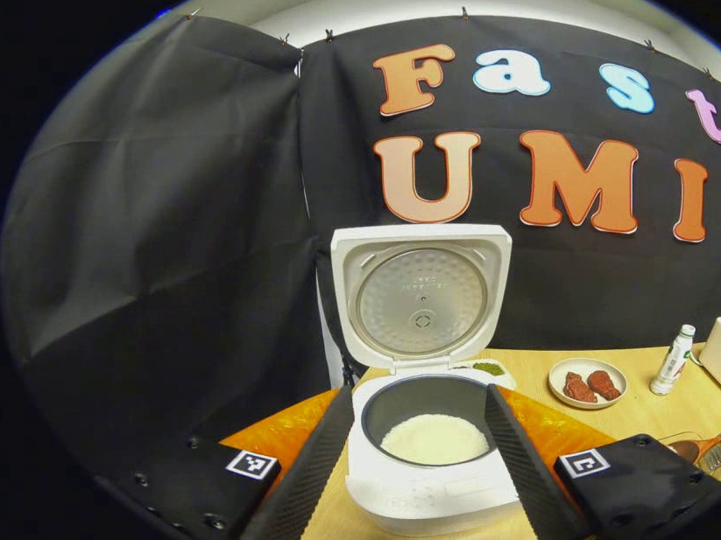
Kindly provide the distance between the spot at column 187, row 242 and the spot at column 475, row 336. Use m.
Around 0.629 meters.
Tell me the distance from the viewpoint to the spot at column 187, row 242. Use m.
Around 0.555 meters.
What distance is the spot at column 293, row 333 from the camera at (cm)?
Around 94.7 centimeters.
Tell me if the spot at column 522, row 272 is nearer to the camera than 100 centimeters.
Yes.
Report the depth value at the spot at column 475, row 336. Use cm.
Around 39.3 centimeters.
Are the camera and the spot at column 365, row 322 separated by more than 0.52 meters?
No.
